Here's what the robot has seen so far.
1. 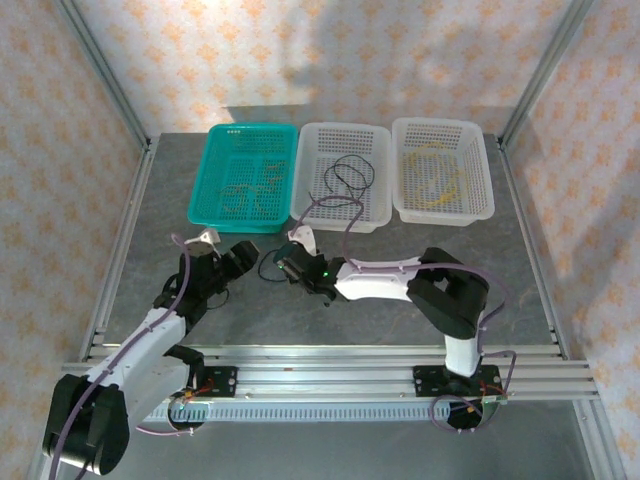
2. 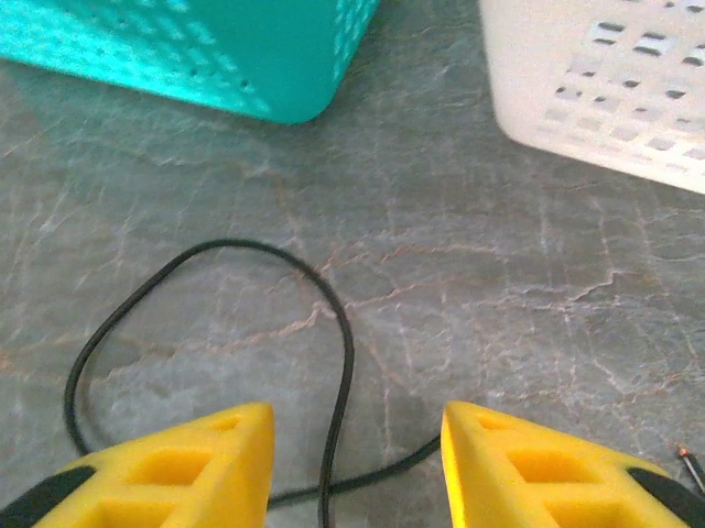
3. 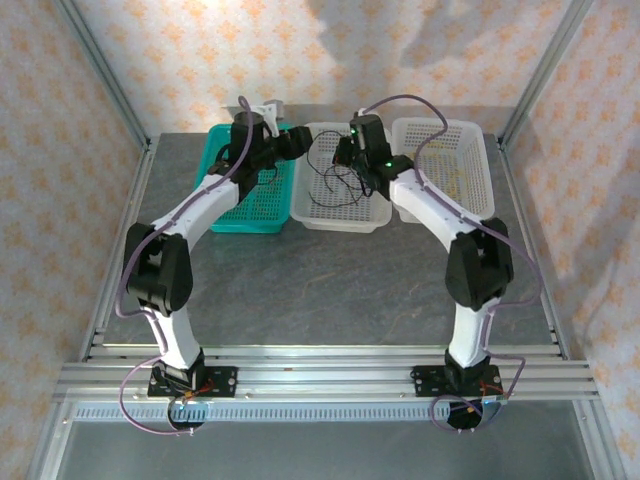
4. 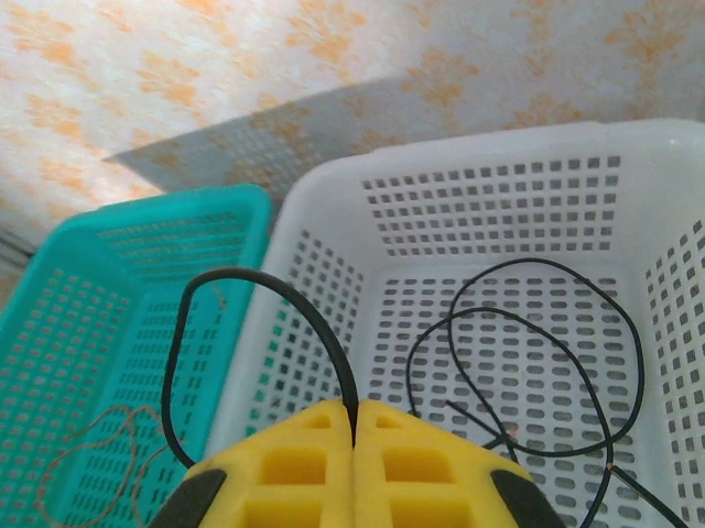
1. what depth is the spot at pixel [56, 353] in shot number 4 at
It's about 0.393m away.
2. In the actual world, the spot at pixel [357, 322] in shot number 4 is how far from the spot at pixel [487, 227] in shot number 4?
I get 0.123m.
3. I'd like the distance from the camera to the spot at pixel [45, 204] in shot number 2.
Maybe 0.185m.
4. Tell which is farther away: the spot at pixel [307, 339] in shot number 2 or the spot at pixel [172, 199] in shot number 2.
I'd go with the spot at pixel [172, 199] in shot number 2.
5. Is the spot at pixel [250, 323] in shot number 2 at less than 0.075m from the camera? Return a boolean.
false
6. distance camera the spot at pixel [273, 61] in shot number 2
Its depth is about 0.131m.
